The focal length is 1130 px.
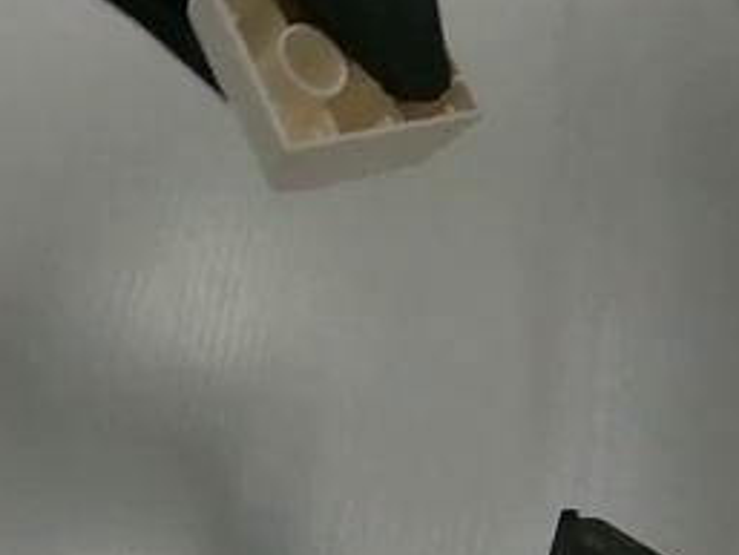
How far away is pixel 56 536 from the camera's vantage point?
35.2 centimetres

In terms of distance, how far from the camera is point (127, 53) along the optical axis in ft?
1.474

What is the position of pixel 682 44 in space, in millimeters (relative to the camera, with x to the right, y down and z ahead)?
(132, -97, 501)

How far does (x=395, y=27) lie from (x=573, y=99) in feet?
0.971

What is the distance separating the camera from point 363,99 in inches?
7.54

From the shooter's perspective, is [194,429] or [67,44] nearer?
[194,429]

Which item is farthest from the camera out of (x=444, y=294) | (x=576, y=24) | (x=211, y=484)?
(x=576, y=24)

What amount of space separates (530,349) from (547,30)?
0.151 metres

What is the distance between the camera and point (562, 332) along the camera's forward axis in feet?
1.381

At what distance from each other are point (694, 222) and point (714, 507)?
0.118 metres

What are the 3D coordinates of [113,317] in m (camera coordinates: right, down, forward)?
(-0.090, 0.014, 0.393)

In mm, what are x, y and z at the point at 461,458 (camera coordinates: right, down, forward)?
(32, 63, 390)

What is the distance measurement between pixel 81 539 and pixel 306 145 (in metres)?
0.220

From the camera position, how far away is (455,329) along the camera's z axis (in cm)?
41.4

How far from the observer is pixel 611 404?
16.15 inches

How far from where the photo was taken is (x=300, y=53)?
0.614ft

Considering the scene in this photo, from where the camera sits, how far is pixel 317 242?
422mm

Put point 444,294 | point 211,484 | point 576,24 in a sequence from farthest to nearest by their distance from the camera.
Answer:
point 576,24 → point 444,294 → point 211,484

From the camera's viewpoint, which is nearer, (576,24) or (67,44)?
(67,44)

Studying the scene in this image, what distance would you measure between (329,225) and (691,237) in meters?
0.143

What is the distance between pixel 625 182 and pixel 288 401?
167 millimetres

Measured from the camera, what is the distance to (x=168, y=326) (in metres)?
0.395
